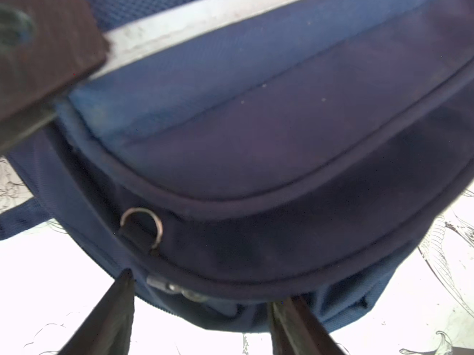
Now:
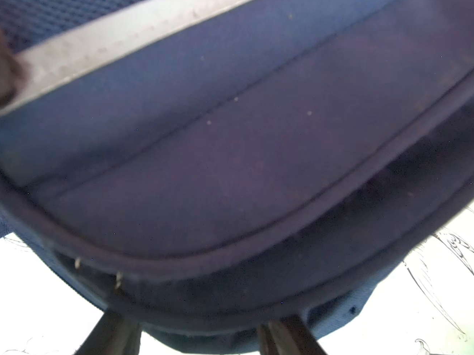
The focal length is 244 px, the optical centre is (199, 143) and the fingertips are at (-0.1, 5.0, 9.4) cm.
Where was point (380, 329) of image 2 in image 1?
[399, 320]
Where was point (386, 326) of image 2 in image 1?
[405, 317]
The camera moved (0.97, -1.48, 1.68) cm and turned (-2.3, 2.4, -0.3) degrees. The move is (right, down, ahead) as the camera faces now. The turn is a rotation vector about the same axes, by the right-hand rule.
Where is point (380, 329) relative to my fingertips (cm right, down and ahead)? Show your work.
Match in image 1: (399, 320)
Lens distortion: small
Corrected for the turn = (399, 320) rotated by (2.3, -2.4, 0.3) degrees = (377, 301)
Shift in y = 301 - 329 = -28 px
Pixels from centre = 301 - 143 = 158 px
Depth = (focal length * move down - pixels from centre * move ahead) / shift = (244 * (-1.48) - 158 * 1.68) / (-28) = (-361.12 - 265.44) / (-28) = -626.56 / (-28) = 22.4 cm
Right of the camera ~ 16.7 cm
Down from the camera ~ 16.0 cm
Offset = (right, down, depth) - fingertips = (16.7, 16.0, 22.4) - (-0.1, 5.0, 9.4) = (16.8, 11.0, 13.0) cm
Between the fingers? no
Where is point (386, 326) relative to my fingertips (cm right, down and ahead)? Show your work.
Match in image 1: (405, 317)
Lens distortion: small
Corrected for the turn = (405, 317) rotated by (2.3, -2.4, 0.3) degrees = (382, 298)
Shift in y = 298 - 326 = -28 px
Pixels from centre = 298 - 143 = 155 px
Depth = (focal length * move down - pixels from centre * move ahead) / shift = (244 * (-1.48) - 155 * 1.68) / (-28) = (-361.12 - 260.4) / (-28) = -621.52 / (-28) = 22.2 cm
Right of the camera ~ 17.1 cm
Down from the camera ~ 15.6 cm
Offset = (right, down, depth) - fingertips = (17.1, 15.6, 22.2) - (-0.1, 5.0, 9.4) = (17.2, 10.6, 12.8) cm
Between the fingers? no
